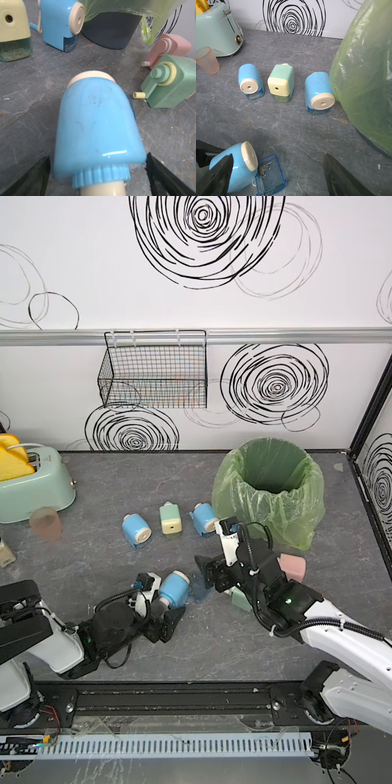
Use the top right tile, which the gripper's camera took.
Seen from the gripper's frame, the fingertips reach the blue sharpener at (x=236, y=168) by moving 6.6 cm to the left, 8.1 cm down and 4.5 cm forward.
